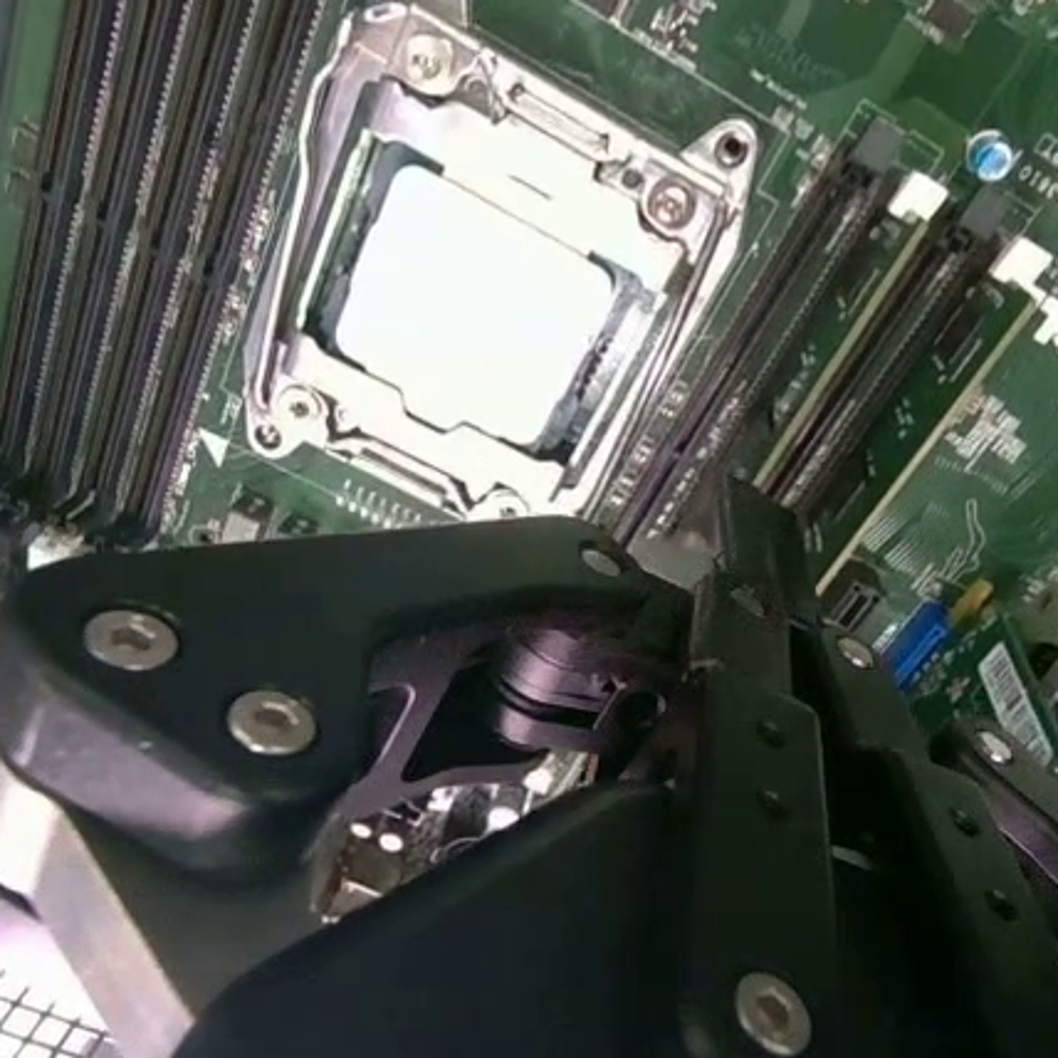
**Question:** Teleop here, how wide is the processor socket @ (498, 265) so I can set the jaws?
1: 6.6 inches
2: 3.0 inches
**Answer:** 2

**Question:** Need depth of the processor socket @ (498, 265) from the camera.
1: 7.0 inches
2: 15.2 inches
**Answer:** 1

